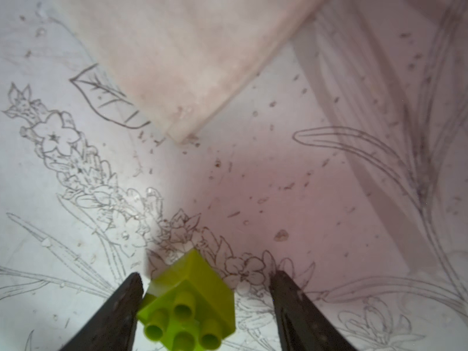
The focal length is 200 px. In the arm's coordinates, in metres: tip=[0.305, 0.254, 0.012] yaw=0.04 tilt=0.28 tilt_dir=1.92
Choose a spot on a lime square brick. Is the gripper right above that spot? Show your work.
Lime square brick: pixel (189, 304)
Going straight down, the gripper lands at: (207, 284)
Error right in the image ≈ -0.005 m
Error up in the image ≈ 0.006 m, ignoring height (the point only appears below the landing spot because of the viewpoint)
Image right, in the arm's axes = (cos(yaw), sin(yaw)) = (cos(0.04), sin(0.04)) = (0.999, 0.040)
Image up, in the arm's axes = (-sin(yaw), cos(yaw)) = (-0.040, 0.999)
Move = error right · image right + error up · image up = -0.005 · (0.999, 0.040) + 0.006 · (-0.040, 0.999) = (-0.005, 0.006) m
New position = tip + move = (0.305, 0.254) + (-0.005, 0.006) = (0.300, 0.260) m
Distance to move = √((-0.005)² + 0.006²) = 0.008 m
Lined up (within 0.02 m)? 0.008 < 0.02, so yes
